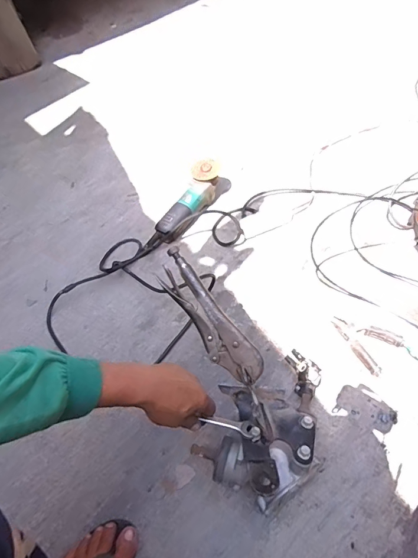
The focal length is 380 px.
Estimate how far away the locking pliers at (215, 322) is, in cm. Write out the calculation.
Opposite edges: (167, 253), (262, 374)
True size across the line of sight: about 21.3 cm
Apparent size = sqrt((262 - 167)^2 + (374 - 253)^2) = 154 px
Depth = focal length * true size / apparent size = 380 * 21.3 / 154 = 52.6 cm
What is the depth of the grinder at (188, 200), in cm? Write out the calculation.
Opposite edges: (216, 160), (165, 241)
True size across the line of sight: about 25.9 cm
Apparent size = sqrt((216 - 165)^2 + (241 - 160)^2) = 96 px
Depth = focal length * true size / apparent size = 380 * 25.9 / 96 = 102.5 cm
